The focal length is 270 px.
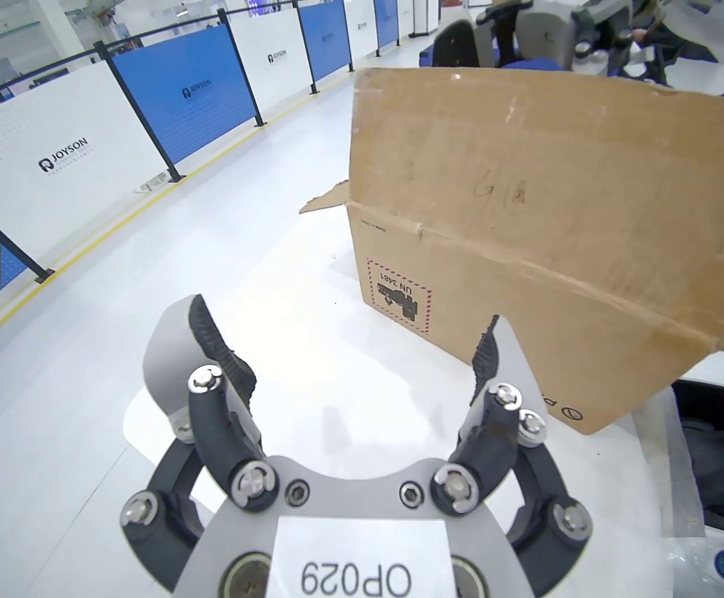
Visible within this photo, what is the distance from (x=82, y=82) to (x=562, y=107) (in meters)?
3.133

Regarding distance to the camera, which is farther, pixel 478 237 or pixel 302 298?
pixel 302 298

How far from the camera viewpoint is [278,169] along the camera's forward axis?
8.056 ft

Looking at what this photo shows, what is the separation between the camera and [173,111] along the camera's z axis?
246.0 centimetres

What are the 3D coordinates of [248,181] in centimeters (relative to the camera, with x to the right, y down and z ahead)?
(-92.4, -110.5, 239.9)

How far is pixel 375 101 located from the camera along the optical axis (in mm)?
224

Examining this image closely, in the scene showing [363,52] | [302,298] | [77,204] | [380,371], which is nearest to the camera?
[380,371]

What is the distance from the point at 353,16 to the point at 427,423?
6.340 m

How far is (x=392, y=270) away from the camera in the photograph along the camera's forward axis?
0.309 metres

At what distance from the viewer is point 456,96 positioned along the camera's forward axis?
7.22 inches

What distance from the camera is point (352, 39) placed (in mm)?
4378

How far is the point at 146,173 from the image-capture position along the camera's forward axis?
2.413 meters

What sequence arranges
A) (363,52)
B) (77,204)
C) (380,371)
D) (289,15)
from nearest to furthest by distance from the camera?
1. (380,371)
2. (77,204)
3. (289,15)
4. (363,52)

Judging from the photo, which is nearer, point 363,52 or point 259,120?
point 259,120

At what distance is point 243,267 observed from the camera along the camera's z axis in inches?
61.91

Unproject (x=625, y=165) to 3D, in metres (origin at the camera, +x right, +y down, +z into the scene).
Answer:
(0.154, -0.078, 0.139)

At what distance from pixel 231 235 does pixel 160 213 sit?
1.016 metres

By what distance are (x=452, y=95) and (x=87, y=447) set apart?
60.03 inches

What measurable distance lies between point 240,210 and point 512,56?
2.153 meters

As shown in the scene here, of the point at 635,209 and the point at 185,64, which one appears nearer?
the point at 635,209

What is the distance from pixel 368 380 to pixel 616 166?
280mm

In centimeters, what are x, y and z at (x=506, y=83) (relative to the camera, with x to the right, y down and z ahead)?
(9.8, -13.9, 16.1)

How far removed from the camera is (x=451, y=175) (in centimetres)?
21.0
